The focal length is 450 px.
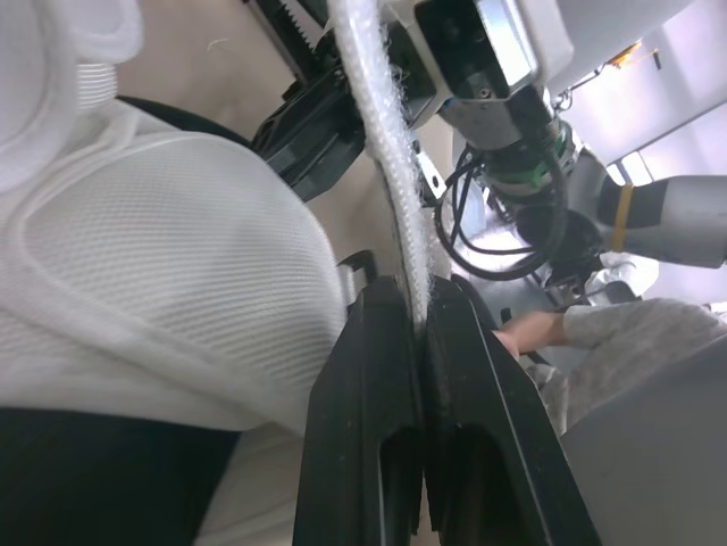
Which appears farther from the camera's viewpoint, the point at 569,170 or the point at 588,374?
the point at 588,374

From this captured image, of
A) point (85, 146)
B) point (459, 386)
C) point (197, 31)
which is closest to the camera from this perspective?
point (459, 386)

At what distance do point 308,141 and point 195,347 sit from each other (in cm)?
10.7

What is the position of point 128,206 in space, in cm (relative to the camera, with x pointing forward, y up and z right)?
(8.2, 1.2, -4.4)

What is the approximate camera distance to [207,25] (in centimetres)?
26.1

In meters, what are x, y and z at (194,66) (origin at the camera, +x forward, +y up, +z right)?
(0.238, 0.109, -0.092)

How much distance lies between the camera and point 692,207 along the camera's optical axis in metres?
0.291

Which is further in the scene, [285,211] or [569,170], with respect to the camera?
[569,170]

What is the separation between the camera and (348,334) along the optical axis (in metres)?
0.072

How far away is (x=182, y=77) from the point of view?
228 mm

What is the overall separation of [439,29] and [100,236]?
0.425 feet

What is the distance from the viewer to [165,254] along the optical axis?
7.9cm

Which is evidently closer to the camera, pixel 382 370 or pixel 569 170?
pixel 382 370

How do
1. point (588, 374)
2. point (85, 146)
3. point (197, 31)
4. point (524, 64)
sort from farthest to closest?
point (588, 374)
point (197, 31)
point (524, 64)
point (85, 146)

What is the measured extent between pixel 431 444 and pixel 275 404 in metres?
0.029

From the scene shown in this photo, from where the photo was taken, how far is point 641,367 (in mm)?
846

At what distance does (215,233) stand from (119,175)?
21 millimetres

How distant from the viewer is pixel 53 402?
6.5cm

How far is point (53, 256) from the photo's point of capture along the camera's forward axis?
2.64 inches

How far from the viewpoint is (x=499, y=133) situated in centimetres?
24.3

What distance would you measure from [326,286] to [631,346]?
933mm

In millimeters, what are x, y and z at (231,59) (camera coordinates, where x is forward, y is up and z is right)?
(267, 126, -81)
